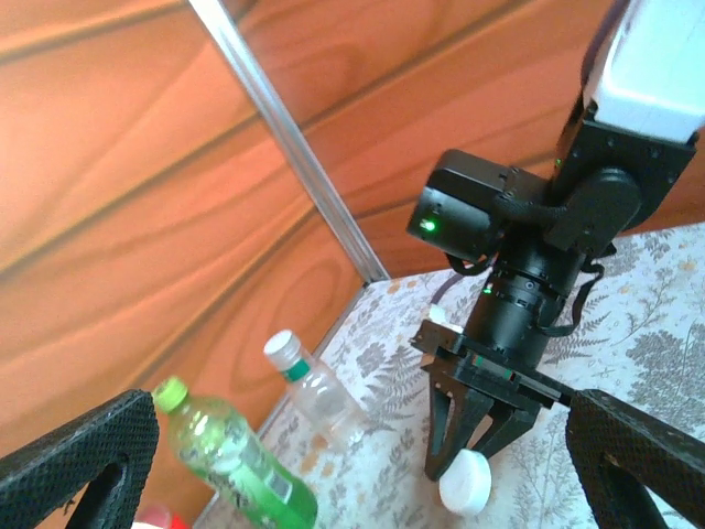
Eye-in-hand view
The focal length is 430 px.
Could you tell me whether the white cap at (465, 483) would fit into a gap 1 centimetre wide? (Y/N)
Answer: N
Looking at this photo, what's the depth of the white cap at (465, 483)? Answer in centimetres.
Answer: Somewhere near 27.3 centimetres.
